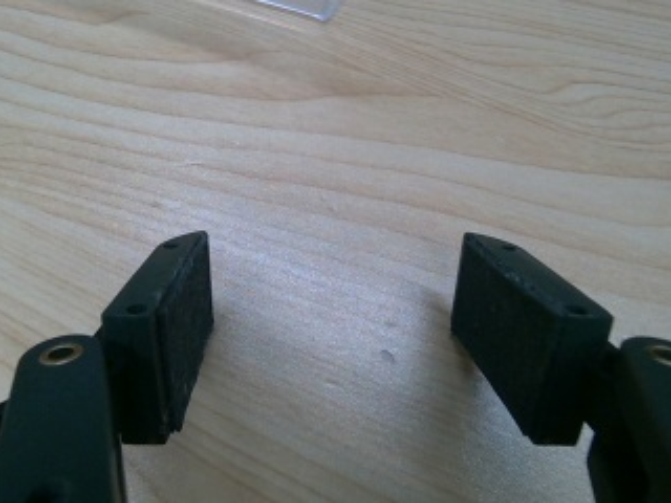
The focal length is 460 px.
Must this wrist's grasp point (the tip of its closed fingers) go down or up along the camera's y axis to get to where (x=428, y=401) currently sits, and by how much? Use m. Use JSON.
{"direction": "down", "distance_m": 0.027}

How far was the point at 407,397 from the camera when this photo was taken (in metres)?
0.10

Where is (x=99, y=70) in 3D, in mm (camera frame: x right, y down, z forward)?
(-80, -61, 147)

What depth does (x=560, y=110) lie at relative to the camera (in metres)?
0.15

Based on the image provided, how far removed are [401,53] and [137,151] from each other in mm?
95

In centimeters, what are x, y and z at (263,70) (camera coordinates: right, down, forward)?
(-2.4, -6.1, 15.2)

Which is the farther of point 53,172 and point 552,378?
point 53,172

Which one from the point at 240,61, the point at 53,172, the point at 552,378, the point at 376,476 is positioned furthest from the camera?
the point at 240,61

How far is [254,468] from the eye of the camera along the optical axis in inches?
3.66

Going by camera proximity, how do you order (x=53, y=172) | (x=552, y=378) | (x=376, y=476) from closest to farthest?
(x=552, y=378) < (x=376, y=476) < (x=53, y=172)

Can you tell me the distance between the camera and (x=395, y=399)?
103 millimetres

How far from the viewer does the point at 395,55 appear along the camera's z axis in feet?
0.52

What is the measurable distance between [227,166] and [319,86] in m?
0.04

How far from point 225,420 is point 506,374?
0.06 meters

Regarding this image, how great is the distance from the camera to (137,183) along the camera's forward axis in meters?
0.13

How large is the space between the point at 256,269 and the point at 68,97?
8.9 centimetres

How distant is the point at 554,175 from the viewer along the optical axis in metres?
0.14

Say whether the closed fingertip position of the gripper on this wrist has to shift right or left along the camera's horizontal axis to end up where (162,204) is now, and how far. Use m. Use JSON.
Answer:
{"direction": "left", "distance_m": 0.047}

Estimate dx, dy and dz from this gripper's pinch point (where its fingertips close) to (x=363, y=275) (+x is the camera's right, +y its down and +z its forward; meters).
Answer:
(0.008, 0.000, 0.005)

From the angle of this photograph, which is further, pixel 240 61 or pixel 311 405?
pixel 240 61

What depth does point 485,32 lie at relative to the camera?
168mm

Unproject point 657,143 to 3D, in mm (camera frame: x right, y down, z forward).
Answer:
(98, -33, 147)

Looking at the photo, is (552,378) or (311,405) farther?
(311,405)

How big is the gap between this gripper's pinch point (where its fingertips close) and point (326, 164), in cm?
3.9

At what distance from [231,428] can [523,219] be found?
0.308 feet

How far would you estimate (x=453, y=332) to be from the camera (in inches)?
4.39

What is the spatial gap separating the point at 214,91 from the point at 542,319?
0.393ft
